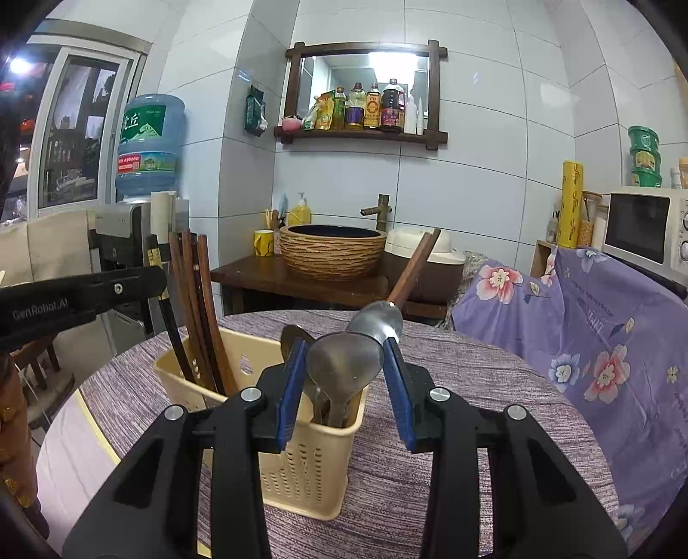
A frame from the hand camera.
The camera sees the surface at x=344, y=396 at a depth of 11.6 cm.
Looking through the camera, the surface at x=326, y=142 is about 108.9 cm away.
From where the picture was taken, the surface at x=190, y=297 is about 18.1 cm away.
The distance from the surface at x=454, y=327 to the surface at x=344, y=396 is 64.6 cm.
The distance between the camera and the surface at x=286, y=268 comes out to 94.1 cm.
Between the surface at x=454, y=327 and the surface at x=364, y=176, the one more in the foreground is the surface at x=454, y=327.
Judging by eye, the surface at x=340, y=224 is 117.6 cm from the camera.
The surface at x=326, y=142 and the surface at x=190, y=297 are 110.4 cm apart.
